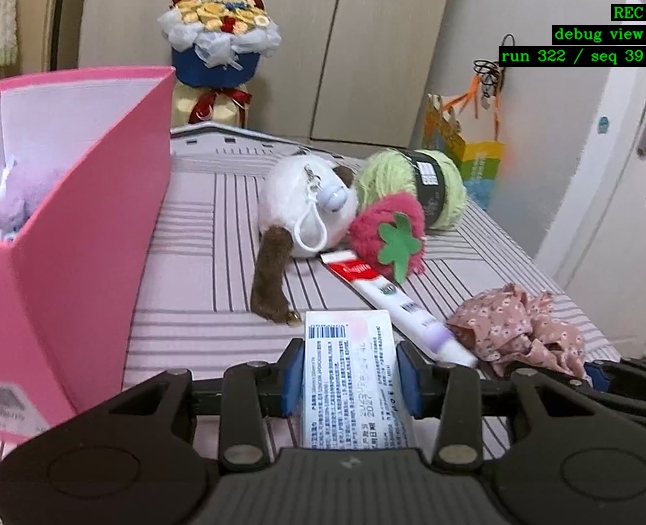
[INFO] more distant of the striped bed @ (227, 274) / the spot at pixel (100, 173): the striped bed @ (227, 274)
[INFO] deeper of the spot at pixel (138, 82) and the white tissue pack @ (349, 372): the spot at pixel (138, 82)
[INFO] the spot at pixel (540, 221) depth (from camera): 25.7 inches
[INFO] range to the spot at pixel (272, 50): 27.5 inches
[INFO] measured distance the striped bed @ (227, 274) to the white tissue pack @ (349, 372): 5.5 inches
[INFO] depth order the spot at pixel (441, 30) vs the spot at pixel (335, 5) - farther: the spot at pixel (441, 30)
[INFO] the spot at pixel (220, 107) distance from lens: 29.3 inches
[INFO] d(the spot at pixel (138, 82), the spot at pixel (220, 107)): 20.0 inches
